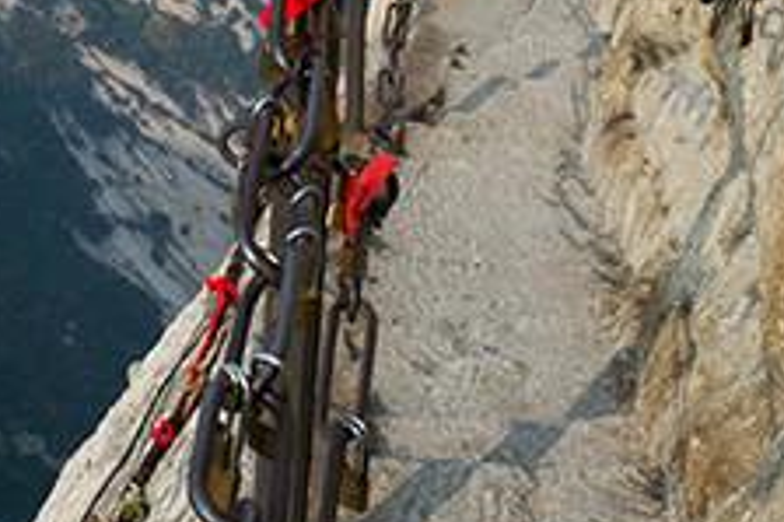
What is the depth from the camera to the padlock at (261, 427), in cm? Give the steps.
Opposite edges: (265, 399), (260, 455)
True size across the line of sight ≈ 10.4 cm
Size in the image = √((265 - 260)² + (455 - 399)²) = 56 px
Focal length ≈ 1560 px
Depth = focal length × true size / size in the image = 1560 × 10.4 / 56 = 289.7 cm
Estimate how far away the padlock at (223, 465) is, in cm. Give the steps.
Opposite edges: (224, 427), (223, 516)
True size across the line of sight ≈ 16.0 cm
Size in the image = √((224 - 223)² + (516 - 427)²) = 89 px
Depth = focal length × true size / size in the image = 1560 × 16.0 / 89 = 280.4 cm
